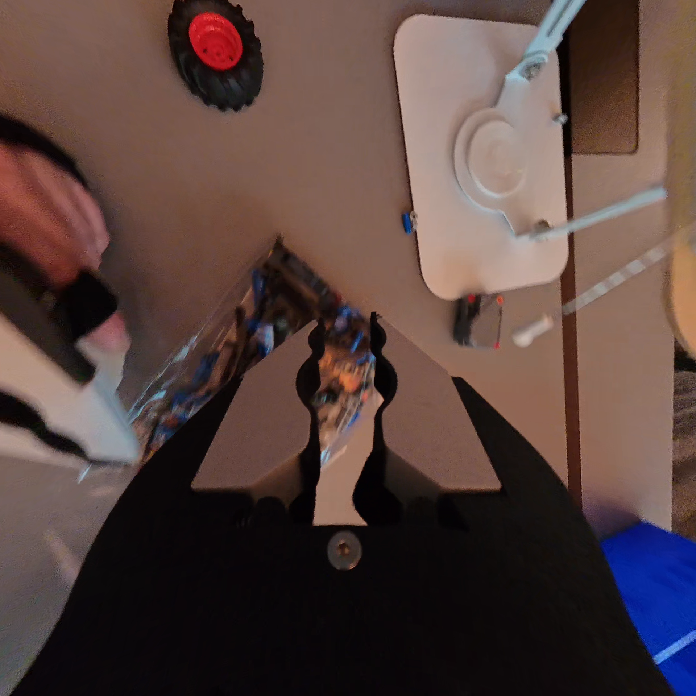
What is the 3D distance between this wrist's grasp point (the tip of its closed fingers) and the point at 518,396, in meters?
0.243

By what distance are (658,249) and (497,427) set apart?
1.432 feet

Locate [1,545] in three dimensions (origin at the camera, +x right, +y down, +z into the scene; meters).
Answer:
(-0.232, 0.132, 0.196)

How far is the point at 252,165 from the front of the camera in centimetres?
21.7

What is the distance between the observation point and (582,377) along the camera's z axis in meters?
0.327

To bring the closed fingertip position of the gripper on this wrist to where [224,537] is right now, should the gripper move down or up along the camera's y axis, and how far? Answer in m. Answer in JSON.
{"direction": "down", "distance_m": 0.048}

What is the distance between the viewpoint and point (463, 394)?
8.8 cm

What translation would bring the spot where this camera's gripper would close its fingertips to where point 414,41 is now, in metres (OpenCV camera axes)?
(0.053, -0.234, 0.085)

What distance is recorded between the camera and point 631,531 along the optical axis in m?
0.361

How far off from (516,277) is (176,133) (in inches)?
12.07

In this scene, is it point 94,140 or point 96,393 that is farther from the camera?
point 94,140

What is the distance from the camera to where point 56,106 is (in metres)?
0.183

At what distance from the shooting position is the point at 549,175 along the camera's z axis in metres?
0.284

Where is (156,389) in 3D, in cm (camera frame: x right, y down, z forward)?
(-14.0, 3.0, 21.3)

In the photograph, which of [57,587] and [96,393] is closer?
[96,393]

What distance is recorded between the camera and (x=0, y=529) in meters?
0.194

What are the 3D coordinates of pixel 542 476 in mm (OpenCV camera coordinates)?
(44, 29, 65)

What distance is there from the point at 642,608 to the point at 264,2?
601 mm

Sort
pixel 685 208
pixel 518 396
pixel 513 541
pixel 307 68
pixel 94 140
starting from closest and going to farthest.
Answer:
pixel 513 541, pixel 685 208, pixel 94 140, pixel 307 68, pixel 518 396

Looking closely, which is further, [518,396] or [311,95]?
[518,396]

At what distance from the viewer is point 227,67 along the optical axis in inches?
7.35

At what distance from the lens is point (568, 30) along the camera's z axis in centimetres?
27.9

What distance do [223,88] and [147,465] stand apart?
0.233 m

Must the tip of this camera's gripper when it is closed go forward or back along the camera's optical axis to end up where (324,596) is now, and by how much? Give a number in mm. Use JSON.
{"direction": "back", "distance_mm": 108}

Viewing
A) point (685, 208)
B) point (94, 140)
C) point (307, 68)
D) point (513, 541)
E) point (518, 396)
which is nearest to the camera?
point (513, 541)

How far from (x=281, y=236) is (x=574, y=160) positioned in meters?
0.308

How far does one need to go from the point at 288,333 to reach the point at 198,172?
0.130 metres
